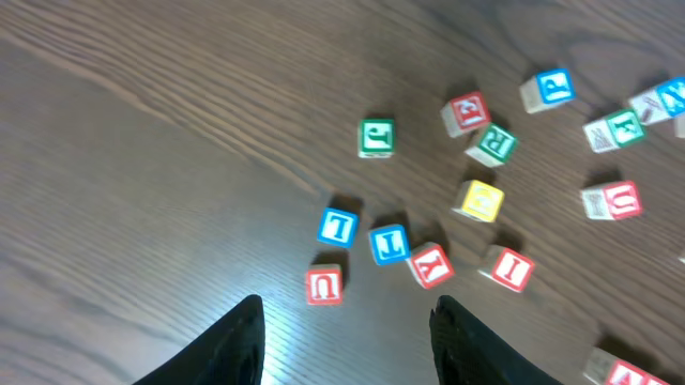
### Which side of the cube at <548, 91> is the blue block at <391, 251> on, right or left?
left

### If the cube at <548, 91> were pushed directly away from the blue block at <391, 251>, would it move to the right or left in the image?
right

